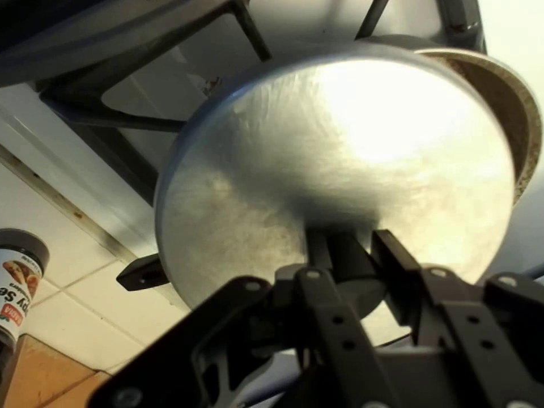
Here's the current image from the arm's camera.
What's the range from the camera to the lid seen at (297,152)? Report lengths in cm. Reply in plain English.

The distance between the lens and the lid seen at (297,152) is 15 cm.

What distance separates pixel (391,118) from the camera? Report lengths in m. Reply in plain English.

In this image, the depth of pixel (391,118) is roughly 0.15 m.

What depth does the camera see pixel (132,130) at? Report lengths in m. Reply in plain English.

Pixel (132,130) sits 0.29 m from the camera.

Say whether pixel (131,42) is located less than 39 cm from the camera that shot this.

Yes.

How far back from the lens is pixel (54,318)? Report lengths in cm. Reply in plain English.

Pixel (54,318) sits 36 cm from the camera.

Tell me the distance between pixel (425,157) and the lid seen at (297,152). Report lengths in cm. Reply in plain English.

The real-world distance between pixel (425,157) and the lid seen at (297,152) is approximately 5 cm.

